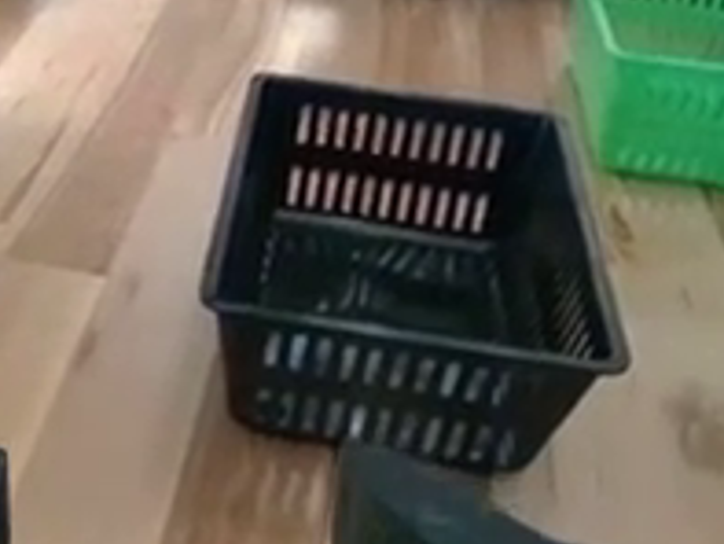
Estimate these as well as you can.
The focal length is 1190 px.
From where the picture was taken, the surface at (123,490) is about 337 millimetres away.
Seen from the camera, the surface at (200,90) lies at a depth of 563 millimetres.
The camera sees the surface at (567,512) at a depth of 368 millimetres.
